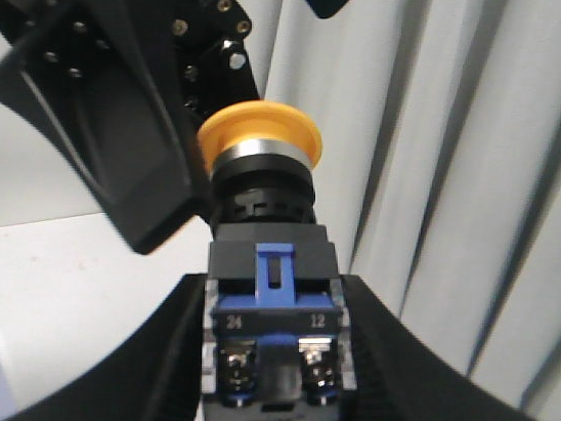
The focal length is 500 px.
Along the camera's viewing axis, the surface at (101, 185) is 136mm out.
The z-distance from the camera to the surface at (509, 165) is 548mm.
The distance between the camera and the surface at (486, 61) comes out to 575mm.
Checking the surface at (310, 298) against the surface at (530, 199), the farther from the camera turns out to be the surface at (530, 199).
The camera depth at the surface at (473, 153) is 588mm.
